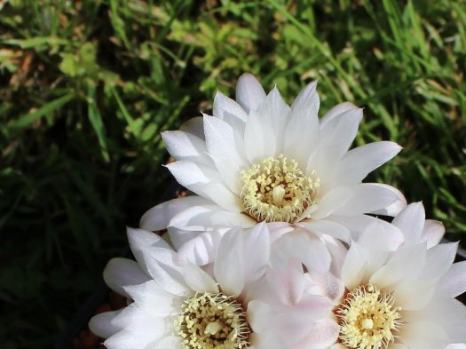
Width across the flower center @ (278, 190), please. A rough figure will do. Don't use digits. Fourteen millimetres
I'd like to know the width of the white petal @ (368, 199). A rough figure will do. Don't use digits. Five millimetres
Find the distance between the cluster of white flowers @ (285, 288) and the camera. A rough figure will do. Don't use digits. One hundred sixty-five millimetres
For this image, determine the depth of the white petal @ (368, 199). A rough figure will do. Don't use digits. One hundred seventy-four millimetres
